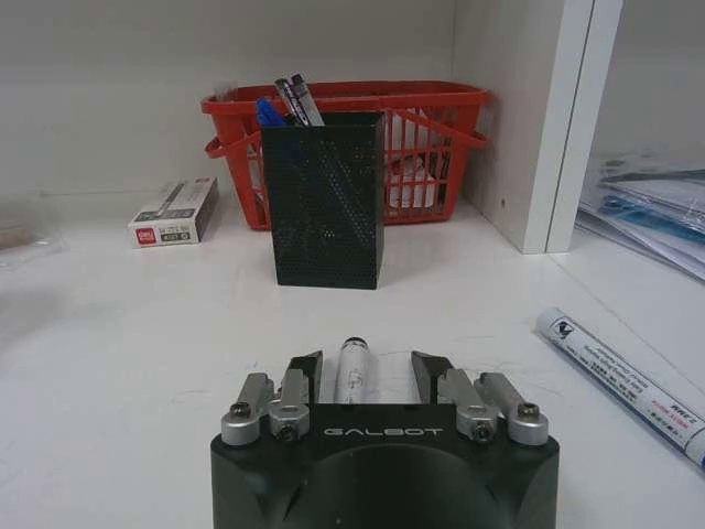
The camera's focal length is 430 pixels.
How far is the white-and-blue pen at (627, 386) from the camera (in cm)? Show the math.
True span: about 1.6 cm
Edge pixels: (617, 399), (641, 371)
Span in the image = sqrt((641 - 617)^2 + (399 - 371)^2) = 37 px
Depth = focal length * true span / span in the image = 430 * 1.6 / 37 = 18.6 cm
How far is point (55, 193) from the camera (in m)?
0.528
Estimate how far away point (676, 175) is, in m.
0.340
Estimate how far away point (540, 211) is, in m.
0.328
